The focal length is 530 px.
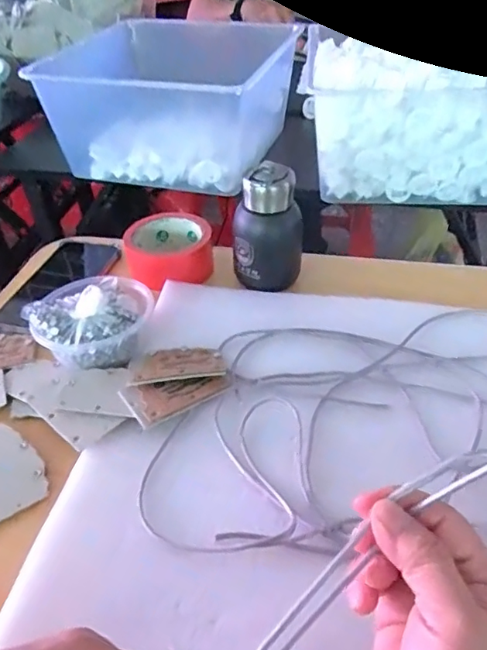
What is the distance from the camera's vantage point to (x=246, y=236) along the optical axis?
0.547m

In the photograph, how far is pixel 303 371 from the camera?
0.468 m

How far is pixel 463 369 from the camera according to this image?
459mm

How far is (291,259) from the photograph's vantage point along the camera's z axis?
0.563 m

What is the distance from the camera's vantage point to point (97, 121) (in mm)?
805

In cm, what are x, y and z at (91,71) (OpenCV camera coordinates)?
(-21.8, -36.3, 75.3)

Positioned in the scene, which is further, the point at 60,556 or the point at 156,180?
the point at 156,180

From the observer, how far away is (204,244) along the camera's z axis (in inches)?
23.32

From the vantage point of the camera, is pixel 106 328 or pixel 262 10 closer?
pixel 106 328

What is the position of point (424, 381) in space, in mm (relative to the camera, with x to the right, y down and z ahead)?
(154, 48, 449)

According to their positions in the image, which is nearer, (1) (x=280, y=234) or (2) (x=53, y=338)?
(2) (x=53, y=338)

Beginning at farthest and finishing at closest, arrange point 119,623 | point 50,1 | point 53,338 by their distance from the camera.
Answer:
point 50,1, point 53,338, point 119,623

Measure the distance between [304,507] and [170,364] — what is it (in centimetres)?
17.6

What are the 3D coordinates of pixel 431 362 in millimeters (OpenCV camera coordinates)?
(165, 33, 463)

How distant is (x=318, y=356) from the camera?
18.81 inches

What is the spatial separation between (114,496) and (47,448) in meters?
0.083

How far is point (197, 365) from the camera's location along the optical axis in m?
0.467

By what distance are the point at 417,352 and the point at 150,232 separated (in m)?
0.340

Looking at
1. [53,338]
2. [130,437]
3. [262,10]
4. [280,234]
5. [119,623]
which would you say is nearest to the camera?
[119,623]

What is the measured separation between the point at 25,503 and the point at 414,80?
0.566 meters

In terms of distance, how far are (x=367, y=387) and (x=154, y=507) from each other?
0.660 feet

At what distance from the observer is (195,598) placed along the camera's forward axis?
332mm

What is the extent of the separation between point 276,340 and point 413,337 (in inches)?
5.00
